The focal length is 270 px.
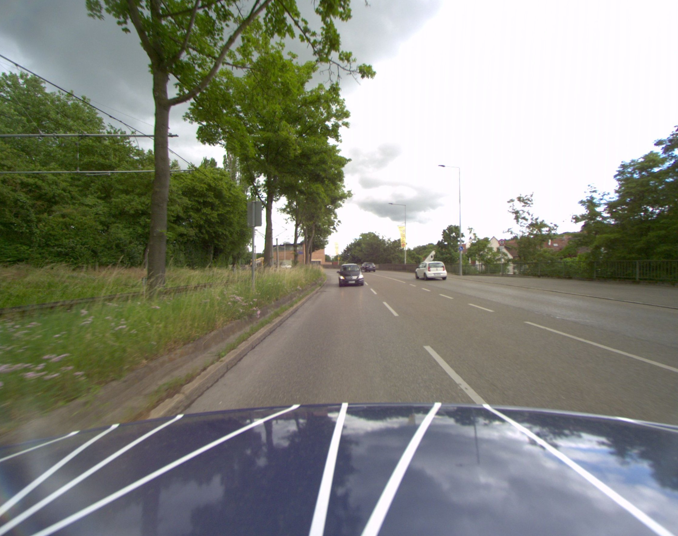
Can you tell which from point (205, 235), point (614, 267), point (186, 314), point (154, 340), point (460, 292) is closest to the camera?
point (154, 340)

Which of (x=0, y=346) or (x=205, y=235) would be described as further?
(x=205, y=235)

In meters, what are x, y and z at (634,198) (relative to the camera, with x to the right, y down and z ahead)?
(15.82, -3.69, 14.25)

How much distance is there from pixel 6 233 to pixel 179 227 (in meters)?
12.4

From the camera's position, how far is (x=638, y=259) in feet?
46.0

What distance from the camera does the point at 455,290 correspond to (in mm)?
14552

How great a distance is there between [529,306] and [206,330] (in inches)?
385

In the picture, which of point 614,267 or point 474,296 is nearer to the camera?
point 474,296

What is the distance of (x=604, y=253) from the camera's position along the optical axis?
15.6 metres

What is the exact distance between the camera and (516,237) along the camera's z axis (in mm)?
27912

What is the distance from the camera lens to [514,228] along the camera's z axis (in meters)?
27.9

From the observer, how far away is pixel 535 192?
26.5 meters

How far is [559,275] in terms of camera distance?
1867 cm

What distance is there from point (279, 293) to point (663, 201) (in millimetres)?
20666

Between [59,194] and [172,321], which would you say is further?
[59,194]

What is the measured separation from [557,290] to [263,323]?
13.7 metres

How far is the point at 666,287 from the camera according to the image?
39.8 feet

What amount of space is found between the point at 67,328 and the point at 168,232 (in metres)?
28.3

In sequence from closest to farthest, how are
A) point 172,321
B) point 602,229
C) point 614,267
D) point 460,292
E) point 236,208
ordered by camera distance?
point 172,321 < point 460,292 < point 614,267 < point 602,229 < point 236,208

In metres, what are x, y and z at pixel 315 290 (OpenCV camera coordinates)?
(-1.33, 1.28, 15.65)

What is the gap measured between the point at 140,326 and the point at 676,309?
13.1m

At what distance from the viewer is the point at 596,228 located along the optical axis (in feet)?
60.1

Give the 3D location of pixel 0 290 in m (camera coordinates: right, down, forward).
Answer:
(-14.43, 0.96, 12.12)
